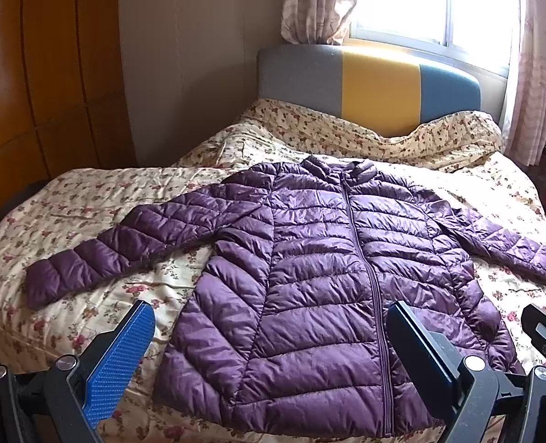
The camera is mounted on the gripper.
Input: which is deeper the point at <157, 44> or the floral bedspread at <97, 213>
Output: That's the point at <157, 44>.
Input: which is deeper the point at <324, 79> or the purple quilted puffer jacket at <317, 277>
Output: That's the point at <324, 79>.
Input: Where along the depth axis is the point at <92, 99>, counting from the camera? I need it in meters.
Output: 1.242m or so.
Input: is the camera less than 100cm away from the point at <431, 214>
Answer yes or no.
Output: Yes.
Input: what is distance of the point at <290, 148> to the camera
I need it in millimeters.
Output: The point at <290, 148> sits about 1157mm away.
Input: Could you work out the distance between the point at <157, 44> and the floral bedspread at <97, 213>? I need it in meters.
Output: Best guess: 1.336m.
